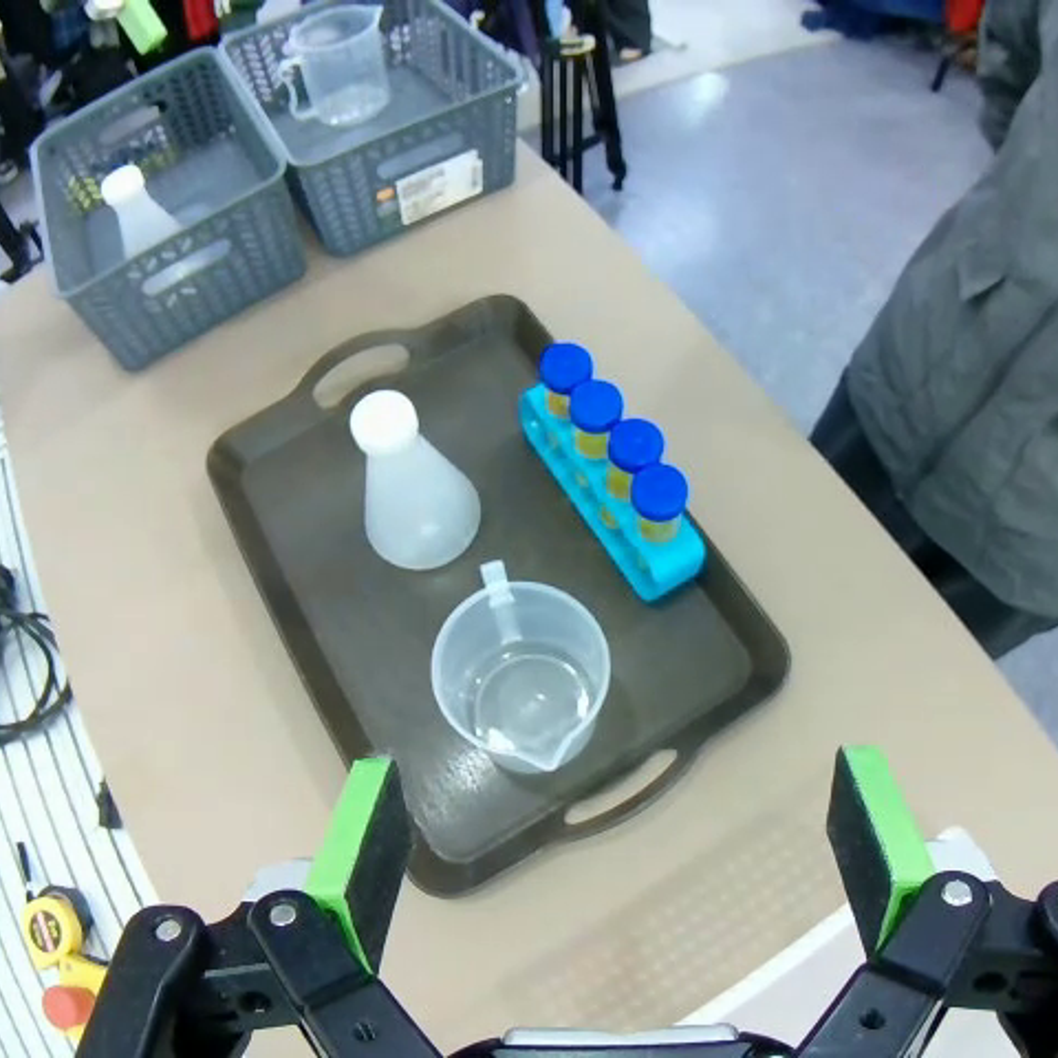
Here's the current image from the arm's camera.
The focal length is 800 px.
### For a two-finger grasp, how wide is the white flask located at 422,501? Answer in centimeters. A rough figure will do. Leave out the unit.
6

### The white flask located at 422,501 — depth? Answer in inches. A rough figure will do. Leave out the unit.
20

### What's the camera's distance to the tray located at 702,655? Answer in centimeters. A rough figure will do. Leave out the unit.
54

